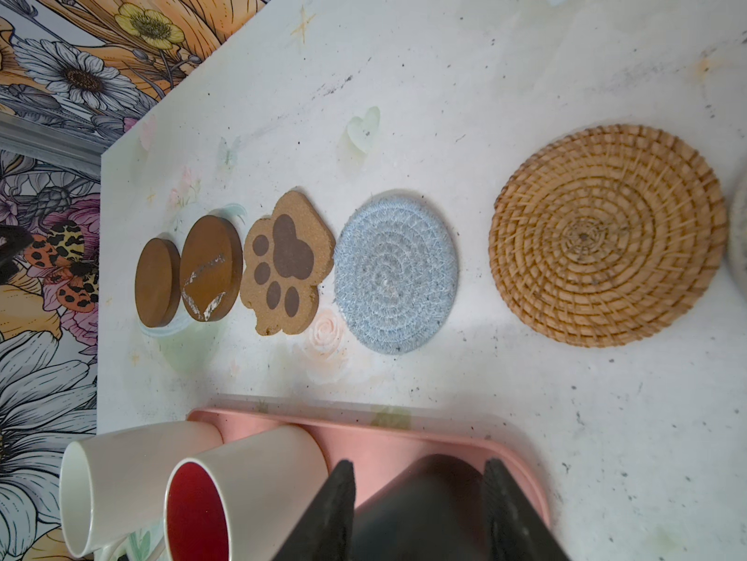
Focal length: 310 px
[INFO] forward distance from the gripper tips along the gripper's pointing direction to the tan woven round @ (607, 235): 3.7 in
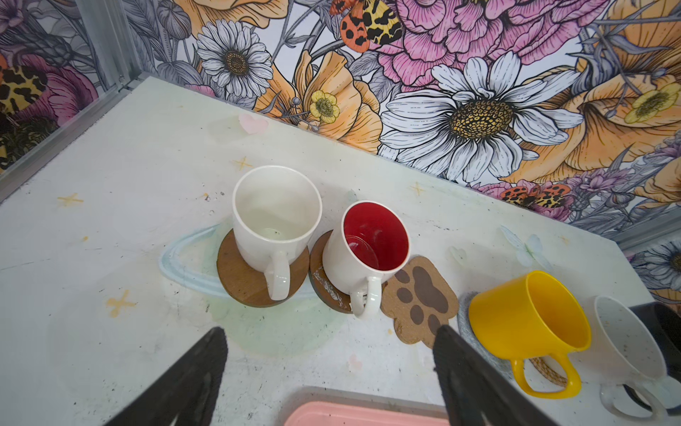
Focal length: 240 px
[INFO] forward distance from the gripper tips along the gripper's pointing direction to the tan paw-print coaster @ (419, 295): 7.4 in
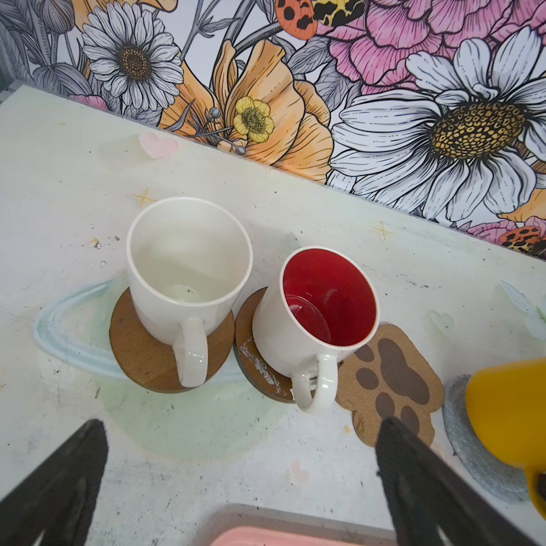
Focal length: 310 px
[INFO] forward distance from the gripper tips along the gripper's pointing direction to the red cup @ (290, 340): 4.7 in
